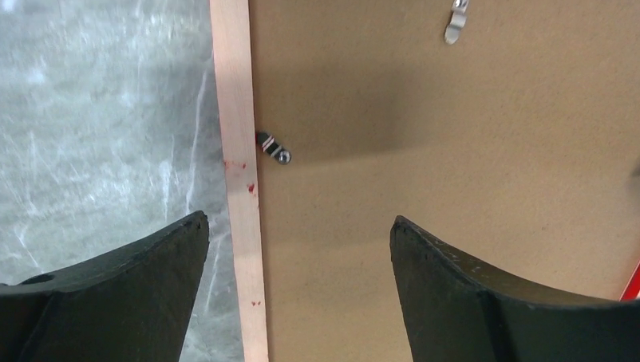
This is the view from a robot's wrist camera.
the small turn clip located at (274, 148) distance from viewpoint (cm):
17.3
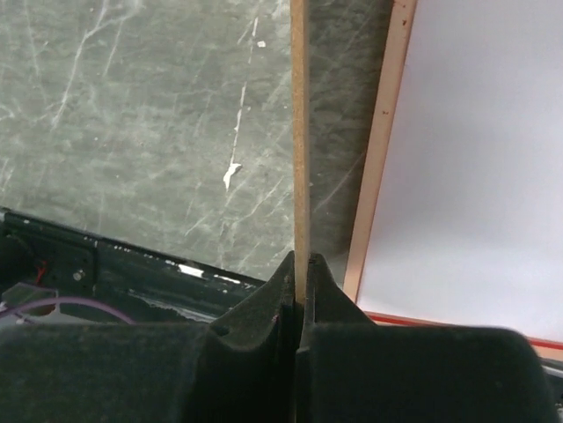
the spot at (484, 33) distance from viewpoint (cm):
31.5
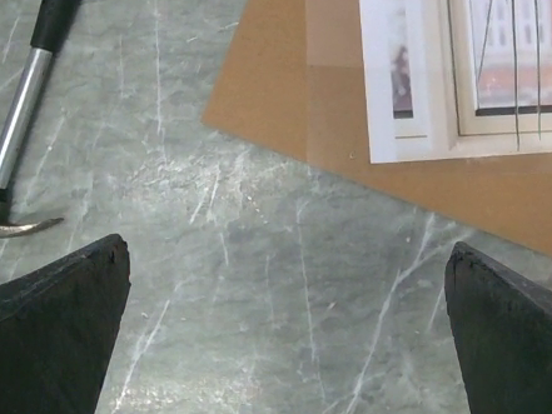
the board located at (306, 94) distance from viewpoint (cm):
32.9
